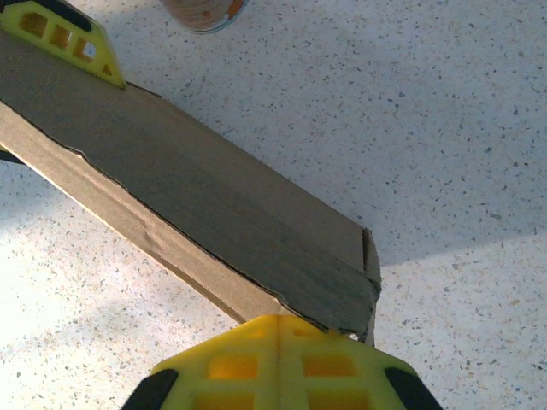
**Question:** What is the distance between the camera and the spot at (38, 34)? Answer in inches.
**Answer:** 6.6 inches.

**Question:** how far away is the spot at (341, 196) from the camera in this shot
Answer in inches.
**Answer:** 9.9 inches.

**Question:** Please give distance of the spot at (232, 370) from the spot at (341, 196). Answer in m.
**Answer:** 0.193 meters.

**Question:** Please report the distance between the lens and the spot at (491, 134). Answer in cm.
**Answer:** 23.4 centimeters.

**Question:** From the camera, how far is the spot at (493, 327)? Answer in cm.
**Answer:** 22.6 centimeters.

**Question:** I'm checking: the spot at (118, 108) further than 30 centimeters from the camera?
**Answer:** No.

